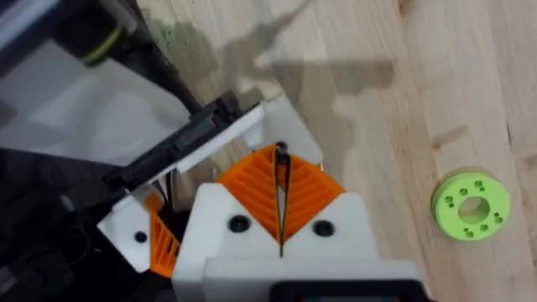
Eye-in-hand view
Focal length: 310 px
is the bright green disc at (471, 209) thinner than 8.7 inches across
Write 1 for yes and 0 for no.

1

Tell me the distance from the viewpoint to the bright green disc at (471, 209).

about 15.7 inches

